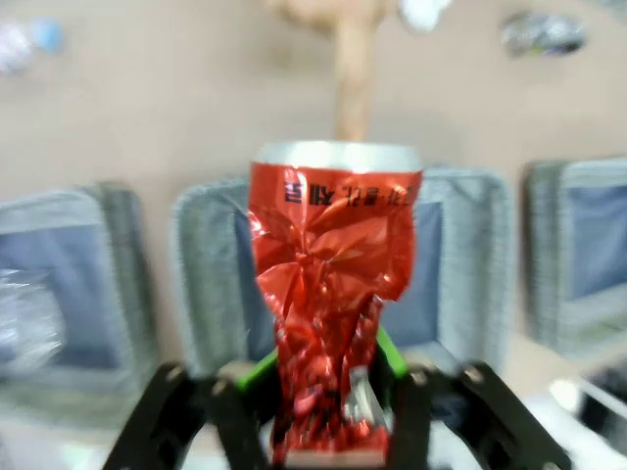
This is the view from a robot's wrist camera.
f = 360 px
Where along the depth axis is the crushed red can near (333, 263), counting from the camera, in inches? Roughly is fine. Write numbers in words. Four inches.
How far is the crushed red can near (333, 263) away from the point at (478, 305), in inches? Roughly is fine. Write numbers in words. Twelve inches.
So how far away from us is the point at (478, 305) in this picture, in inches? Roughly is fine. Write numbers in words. Thirteen inches.
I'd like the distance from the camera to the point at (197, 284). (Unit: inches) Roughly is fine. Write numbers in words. Twelve inches.
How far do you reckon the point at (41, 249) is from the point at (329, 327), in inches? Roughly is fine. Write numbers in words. Fourteen inches.
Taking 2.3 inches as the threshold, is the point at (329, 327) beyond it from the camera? Yes.
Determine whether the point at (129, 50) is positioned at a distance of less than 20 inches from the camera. Yes.
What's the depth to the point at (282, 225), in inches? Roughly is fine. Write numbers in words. Four inches.
